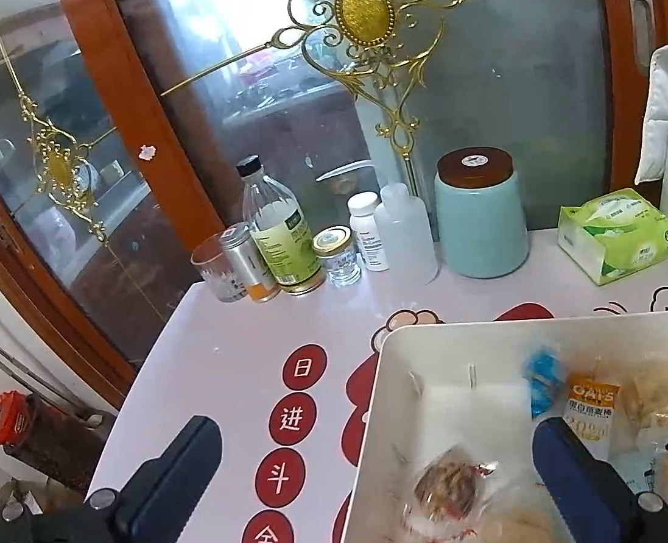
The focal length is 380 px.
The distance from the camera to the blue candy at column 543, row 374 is 27 centimeters.
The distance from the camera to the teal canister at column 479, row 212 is 38 centimeters.
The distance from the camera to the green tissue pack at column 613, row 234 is 33 centimeters.
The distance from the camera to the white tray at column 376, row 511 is 22 centimeters.
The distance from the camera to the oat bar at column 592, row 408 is 24 centimeters.
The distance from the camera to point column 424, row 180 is 50 centimeters.
